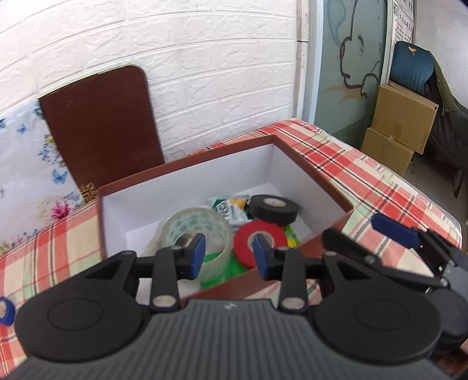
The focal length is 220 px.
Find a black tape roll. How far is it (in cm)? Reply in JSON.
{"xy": [273, 209], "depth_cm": 29.2}
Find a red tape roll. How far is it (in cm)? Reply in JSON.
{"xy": [244, 239], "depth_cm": 27.3}
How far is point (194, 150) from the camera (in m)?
0.537
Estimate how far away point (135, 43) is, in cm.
31.5
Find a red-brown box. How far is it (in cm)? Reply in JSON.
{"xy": [310, 172], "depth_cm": 28.1}
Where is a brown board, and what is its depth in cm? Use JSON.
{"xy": [99, 123], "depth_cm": 33.8}
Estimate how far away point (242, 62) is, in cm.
47.7
